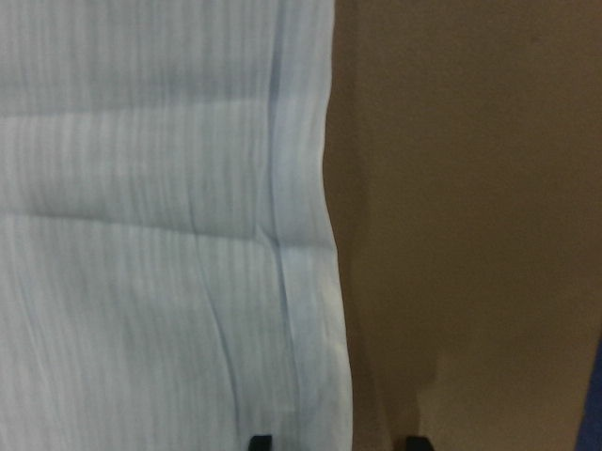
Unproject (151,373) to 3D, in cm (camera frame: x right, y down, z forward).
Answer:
(-5.1, 5.0, 14.7)

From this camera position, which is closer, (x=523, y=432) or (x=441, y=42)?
(x=441, y=42)

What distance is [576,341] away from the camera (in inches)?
5.78

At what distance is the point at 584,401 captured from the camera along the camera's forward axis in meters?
0.151

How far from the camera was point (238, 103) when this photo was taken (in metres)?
0.129

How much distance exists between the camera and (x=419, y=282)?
14.2cm

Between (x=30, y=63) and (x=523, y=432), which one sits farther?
(x=523, y=432)

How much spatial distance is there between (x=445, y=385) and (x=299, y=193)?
83mm

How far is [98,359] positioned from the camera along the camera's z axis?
0.478 feet

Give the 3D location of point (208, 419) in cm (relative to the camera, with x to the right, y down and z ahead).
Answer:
(-3.2, 6.8, 15.0)

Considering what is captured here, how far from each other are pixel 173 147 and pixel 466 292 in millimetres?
104

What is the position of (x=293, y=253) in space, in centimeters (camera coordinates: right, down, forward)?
(-0.3, 0.9, 13.8)

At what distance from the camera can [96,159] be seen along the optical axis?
0.132 meters

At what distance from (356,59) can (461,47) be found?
0.031 metres

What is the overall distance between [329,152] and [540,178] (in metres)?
0.067

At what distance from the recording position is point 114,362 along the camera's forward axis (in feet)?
0.478

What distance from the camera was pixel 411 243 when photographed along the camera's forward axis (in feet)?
0.457

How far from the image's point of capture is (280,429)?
15.1cm

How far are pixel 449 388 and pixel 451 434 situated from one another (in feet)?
0.059

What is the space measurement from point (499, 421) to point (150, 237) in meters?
0.134

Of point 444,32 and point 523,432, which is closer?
point 444,32
